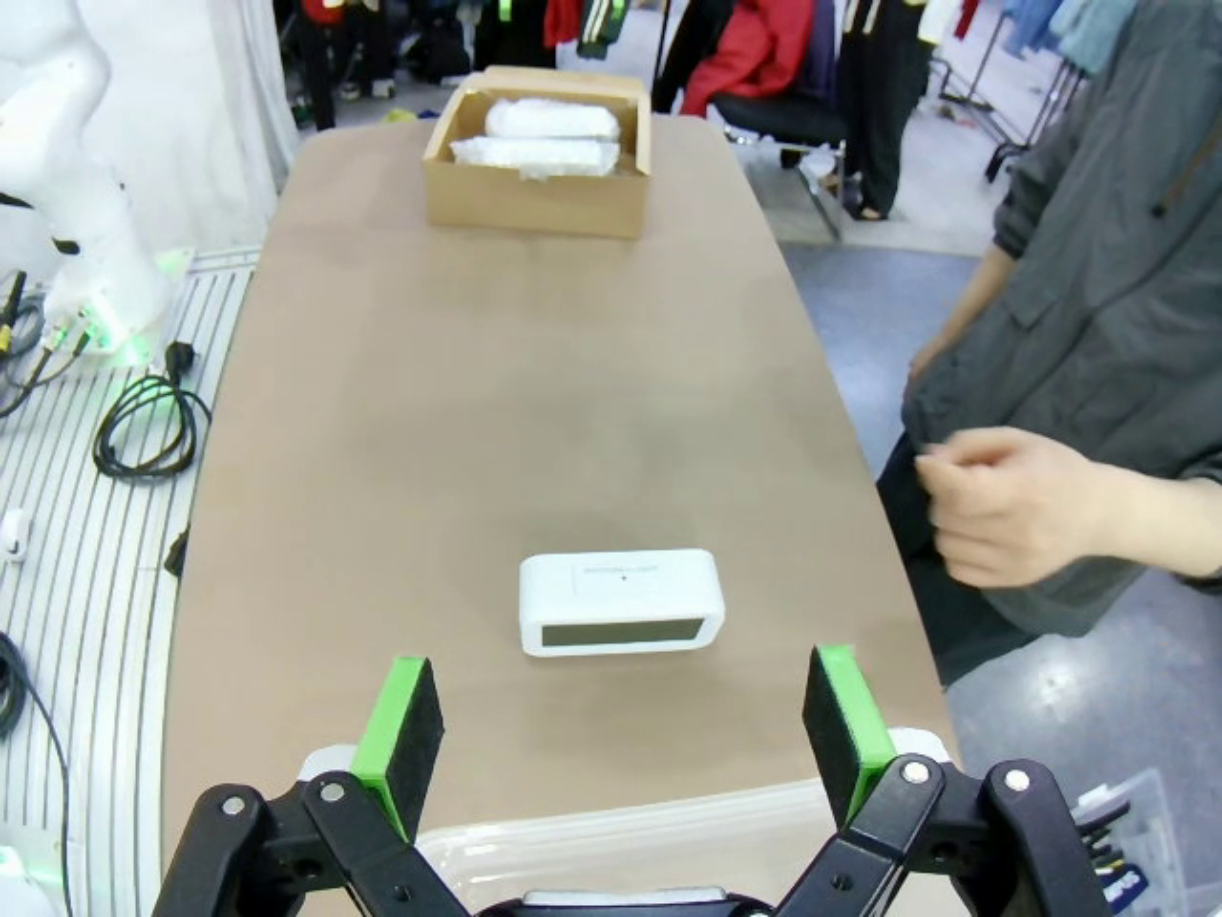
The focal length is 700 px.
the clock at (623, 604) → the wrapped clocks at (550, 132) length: 57 centimeters
